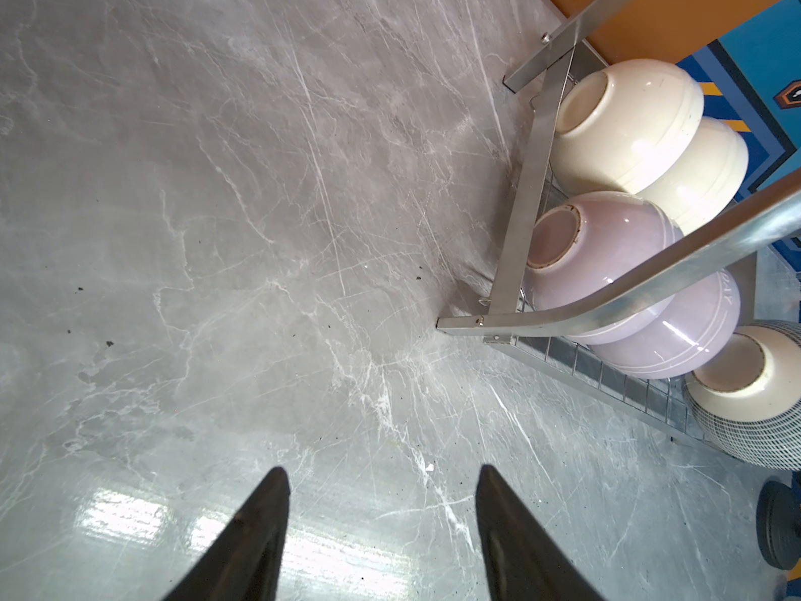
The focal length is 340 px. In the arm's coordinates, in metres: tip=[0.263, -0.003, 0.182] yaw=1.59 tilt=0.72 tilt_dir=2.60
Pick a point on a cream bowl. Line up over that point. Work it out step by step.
Cream bowl: at (699, 183)
Spot straight below the gripper: (287, 396)
Error right in the image ≈ 0.297 m
Error up in the image ≈ 0.152 m
Image right, in the arm's axes = (cos(yaw), sin(yaw)) = (cos(1.59), sin(1.59)) = (-0.019, 1.000)
Image up, in the arm's axes = (-sin(yaw), cos(yaw)) = (-1.000, -0.019)
Move = error right · image right + error up · image up = 0.297 · (-0.019, 1.000) + 0.152 · (-1.000, -0.019) = (-0.158, 0.294) m
Target = tip + move = (0.263, -0.003) + (-0.158, 0.294) = (0.105, 0.291) m
Length of the move = √((-0.158)² + 0.294²) = 0.334 m
Lined up already (within 0.02 m)? 0.334 ≥ 0.02, so no
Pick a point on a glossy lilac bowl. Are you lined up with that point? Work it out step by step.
Glossy lilac bowl: at (689, 332)
Spot straight below the gripper: (287, 396)
Error right in the image ≈ 0.259 m
Error up in the image ≈ 0.041 m
Image right, in the arm's axes = (cos(yaw), sin(yaw)) = (cos(1.59), sin(1.59)) = (-0.019, 1.000)
Image up, in the arm's axes = (-sin(yaw), cos(yaw)) = (-1.000, -0.019)
Move = error right · image right + error up · image up = 0.259 · (-0.019, 1.000) + 0.041 · (-1.000, -0.019) = (-0.046, 0.258) m
Target = tip + move = (0.263, -0.003) + (-0.046, 0.258) = (0.217, 0.255) m
Length of the move = √((-0.046)² + 0.258²) = 0.262 m
Lined up (within 0.02 m)? 0.262 ≥ 0.02, so no
